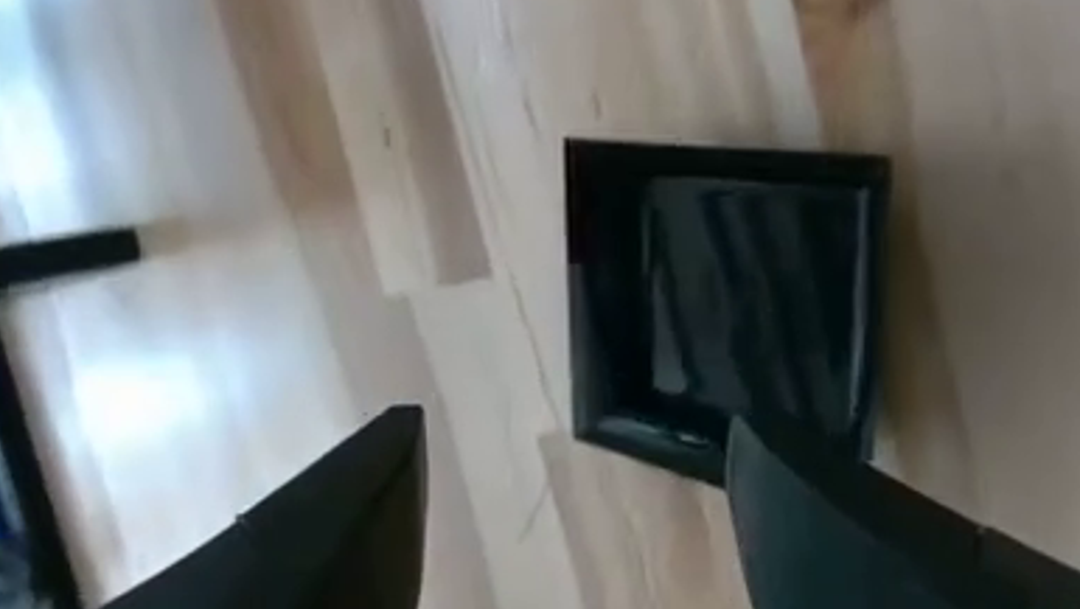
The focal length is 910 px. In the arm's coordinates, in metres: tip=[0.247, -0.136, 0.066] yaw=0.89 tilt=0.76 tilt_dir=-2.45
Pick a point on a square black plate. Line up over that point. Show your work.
Square black plate: at (722, 237)
Going straight down, the gripper lands at: (818, 353)
Offset right in the picture ≈ -0.019 m
Offset up in the picture ≈ 0.019 m
Picture right, in the arm's axes = (cos(yaw), sin(yaw)) = (cos(0.89), sin(0.89)) = (0.629, 0.777)
Picture up, in the arm's axes = (-sin(yaw), cos(yaw)) = (-0.777, 0.629)
Move = offset right · picture right + offset up · picture up = -0.019 · (0.629, 0.777) + 0.019 · (-0.777, 0.629) = (-0.027, -0.003) m
Goal = tip + move = (0.247, -0.136) + (-0.027, -0.003) = (0.220, -0.139) m
Length of the move = √((-0.027)² + (-0.003)²) = 0.027 m
Already lined up (within 0.02 m)? 0.027 ≥ 0.02, so no
